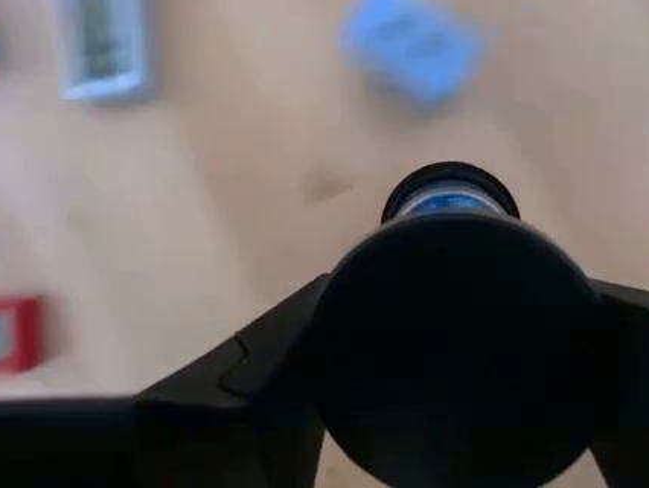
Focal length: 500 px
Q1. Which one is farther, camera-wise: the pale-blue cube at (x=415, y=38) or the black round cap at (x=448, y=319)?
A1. The pale-blue cube.

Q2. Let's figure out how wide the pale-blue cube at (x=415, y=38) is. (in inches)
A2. That'd be about 2.5 in.

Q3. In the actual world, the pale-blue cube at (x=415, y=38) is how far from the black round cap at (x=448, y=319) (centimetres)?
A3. It comes to 18.8 cm.

